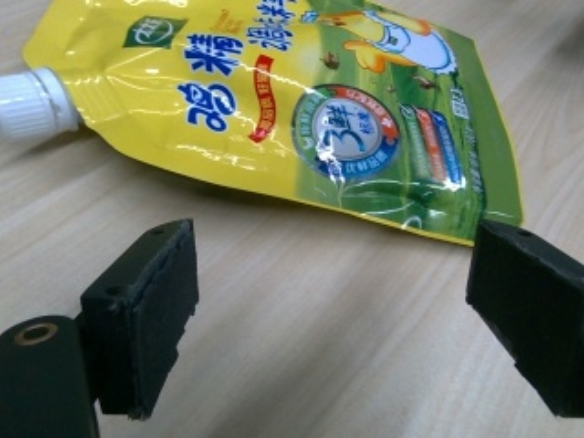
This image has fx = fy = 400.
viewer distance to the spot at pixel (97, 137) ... 15.4 cm
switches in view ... no
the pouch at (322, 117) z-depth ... 15.1 cm
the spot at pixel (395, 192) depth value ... 14.5 cm
